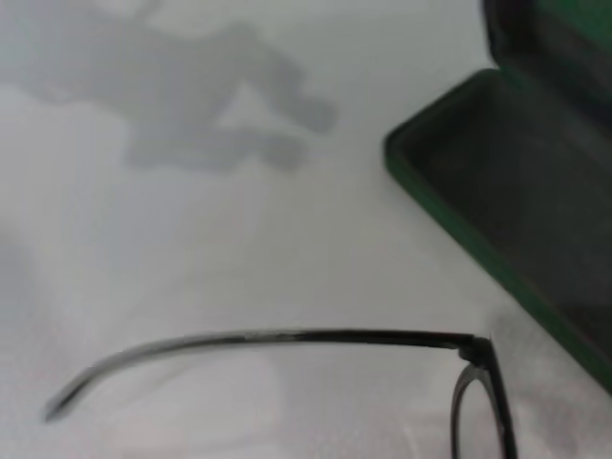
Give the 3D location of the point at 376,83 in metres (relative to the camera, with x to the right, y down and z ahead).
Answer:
(0.031, -0.072, 0.283)

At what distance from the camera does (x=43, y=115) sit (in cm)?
30.0

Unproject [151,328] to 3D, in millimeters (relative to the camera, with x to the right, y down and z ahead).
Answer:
(-66, 40, 238)

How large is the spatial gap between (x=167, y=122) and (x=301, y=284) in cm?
11.2

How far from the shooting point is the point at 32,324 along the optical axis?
246mm

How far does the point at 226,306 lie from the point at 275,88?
0.115 m

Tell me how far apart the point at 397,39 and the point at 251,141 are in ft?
0.301

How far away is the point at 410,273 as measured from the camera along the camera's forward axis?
0.776 feet

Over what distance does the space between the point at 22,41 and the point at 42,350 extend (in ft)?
0.618

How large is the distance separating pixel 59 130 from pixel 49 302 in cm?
9.4

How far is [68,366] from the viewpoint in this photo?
0.235 metres

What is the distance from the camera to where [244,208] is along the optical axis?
259 mm

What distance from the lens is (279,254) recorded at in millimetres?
247

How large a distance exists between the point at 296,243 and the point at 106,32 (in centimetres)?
17.5

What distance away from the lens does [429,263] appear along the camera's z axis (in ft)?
0.780

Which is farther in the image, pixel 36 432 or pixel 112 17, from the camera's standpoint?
pixel 112 17

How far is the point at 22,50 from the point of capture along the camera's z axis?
1.073 ft

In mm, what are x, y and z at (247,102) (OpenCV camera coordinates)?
(-32, -63, 287)

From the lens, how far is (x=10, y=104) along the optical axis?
30.8cm
